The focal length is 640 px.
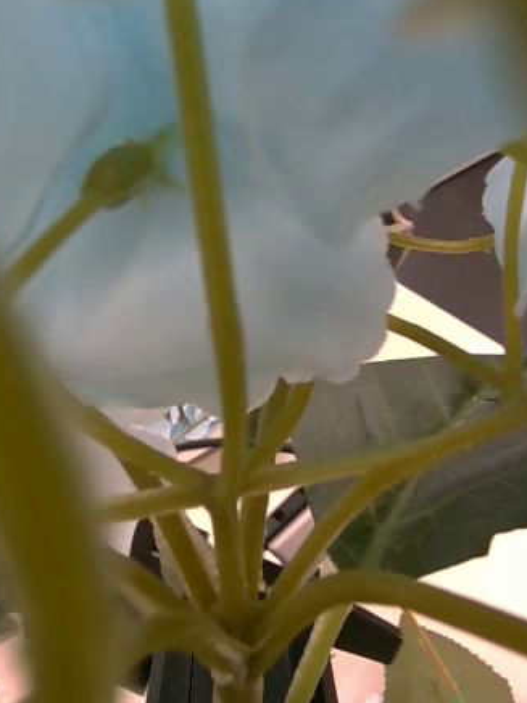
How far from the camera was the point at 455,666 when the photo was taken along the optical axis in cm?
46.4

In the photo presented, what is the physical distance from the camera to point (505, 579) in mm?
532

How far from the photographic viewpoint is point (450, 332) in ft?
2.63

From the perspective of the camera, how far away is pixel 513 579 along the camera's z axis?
0.53 meters

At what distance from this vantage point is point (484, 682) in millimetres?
447
